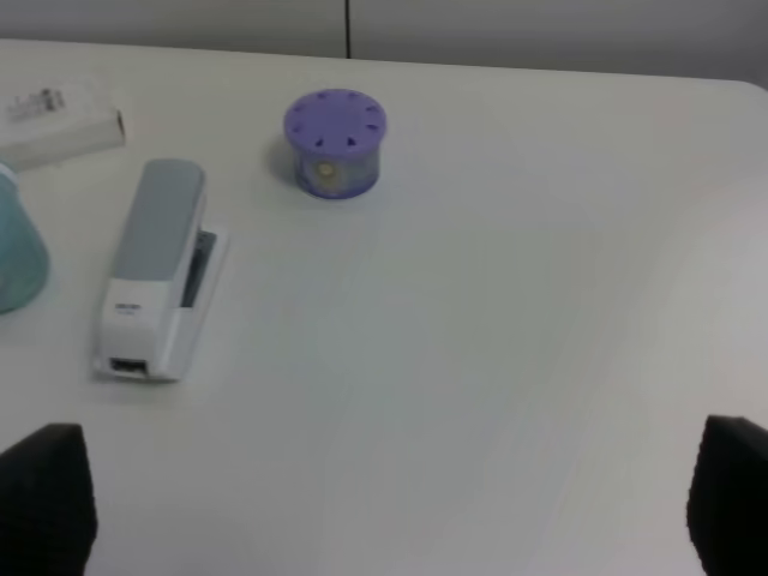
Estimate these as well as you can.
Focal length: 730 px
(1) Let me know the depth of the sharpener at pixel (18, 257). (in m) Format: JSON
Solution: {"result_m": 0.462}
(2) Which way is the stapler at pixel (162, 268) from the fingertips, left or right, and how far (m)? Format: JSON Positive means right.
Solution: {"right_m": -0.119}
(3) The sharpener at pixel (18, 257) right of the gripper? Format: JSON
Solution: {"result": false}
